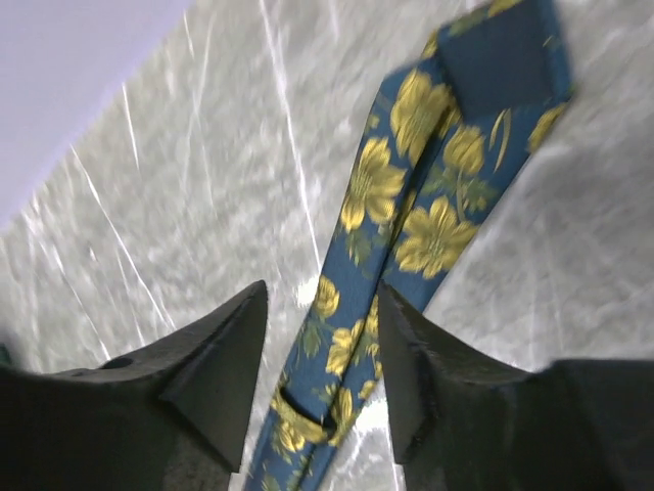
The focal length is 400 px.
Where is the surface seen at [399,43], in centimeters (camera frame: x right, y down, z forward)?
(3.2, -10.1, 20.2)

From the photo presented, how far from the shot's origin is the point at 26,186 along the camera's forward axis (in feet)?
1.29

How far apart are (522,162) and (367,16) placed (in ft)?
0.36

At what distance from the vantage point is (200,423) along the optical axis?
80 mm

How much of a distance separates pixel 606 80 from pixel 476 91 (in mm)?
50

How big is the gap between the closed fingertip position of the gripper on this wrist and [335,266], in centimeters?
7.5

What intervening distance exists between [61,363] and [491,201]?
456 mm

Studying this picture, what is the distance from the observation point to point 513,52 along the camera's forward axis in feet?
0.56

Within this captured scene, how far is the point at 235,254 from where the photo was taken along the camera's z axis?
0.907 feet

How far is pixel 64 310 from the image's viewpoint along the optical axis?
40.3cm

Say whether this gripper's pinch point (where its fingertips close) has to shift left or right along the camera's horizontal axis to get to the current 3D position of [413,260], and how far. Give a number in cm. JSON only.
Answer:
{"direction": "right", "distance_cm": 4.5}

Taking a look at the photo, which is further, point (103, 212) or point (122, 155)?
point (103, 212)

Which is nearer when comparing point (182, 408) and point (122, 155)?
point (182, 408)

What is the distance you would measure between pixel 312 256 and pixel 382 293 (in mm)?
118

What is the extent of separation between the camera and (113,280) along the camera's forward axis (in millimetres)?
353

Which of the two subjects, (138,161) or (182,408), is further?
(138,161)

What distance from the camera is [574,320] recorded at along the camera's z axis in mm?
181

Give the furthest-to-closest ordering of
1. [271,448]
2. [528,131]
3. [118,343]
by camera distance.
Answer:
1. [118,343]
2. [271,448]
3. [528,131]

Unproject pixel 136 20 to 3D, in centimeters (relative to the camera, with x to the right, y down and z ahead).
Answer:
(-13.3, -14.9, 26.6)

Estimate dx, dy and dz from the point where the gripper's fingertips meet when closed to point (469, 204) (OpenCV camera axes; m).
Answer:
(0.069, -0.037, 0.040)

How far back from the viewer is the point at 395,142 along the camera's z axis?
0.625ft

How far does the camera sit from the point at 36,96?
28.8 cm

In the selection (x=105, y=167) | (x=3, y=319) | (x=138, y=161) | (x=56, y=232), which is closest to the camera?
(x=138, y=161)

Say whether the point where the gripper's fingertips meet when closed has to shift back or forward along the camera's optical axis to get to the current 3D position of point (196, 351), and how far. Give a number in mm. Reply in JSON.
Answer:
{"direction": "back", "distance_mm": 65}

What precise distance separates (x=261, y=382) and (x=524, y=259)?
192 millimetres

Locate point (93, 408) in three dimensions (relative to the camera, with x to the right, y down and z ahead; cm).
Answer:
(-2.9, 2.0, 4.7)

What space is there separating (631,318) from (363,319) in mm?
123
